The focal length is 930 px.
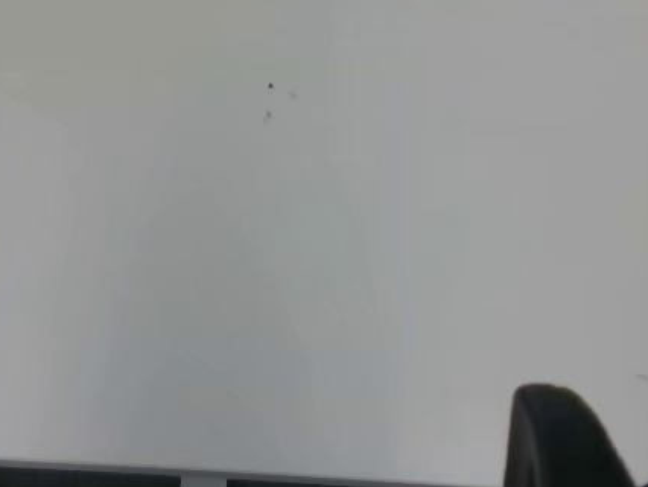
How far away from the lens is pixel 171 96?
0.555 m

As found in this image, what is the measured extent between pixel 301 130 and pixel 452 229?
0.106 meters

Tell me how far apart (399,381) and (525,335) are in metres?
0.071

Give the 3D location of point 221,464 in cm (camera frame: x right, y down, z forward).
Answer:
(-5.1, 10.9, 45.9)

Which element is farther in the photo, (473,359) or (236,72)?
(236,72)

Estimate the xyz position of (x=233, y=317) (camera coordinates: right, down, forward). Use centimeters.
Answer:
(-4.8, 3.9, 49.3)

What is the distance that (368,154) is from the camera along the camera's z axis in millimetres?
540

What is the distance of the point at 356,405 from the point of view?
0.473m

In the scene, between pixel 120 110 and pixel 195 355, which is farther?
pixel 120 110

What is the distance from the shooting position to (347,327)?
19.36 inches

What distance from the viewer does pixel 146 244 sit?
511 millimetres

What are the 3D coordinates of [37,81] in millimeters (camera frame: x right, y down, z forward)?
(-173, -98, 557)

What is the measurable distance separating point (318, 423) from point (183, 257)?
0.387 ft

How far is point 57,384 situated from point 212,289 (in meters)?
0.093

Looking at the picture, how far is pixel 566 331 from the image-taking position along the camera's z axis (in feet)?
1.620

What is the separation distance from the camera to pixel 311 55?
0.570 meters

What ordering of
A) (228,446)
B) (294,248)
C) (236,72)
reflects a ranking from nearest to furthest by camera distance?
(228,446) → (294,248) → (236,72)

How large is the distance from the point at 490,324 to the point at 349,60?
0.612ft

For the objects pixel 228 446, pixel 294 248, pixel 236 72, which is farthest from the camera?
pixel 236 72

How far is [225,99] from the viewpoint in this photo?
0.554 metres

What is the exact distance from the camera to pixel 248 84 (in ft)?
1.836

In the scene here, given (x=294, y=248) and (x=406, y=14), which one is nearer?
(x=294, y=248)

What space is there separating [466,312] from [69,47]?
28.9cm
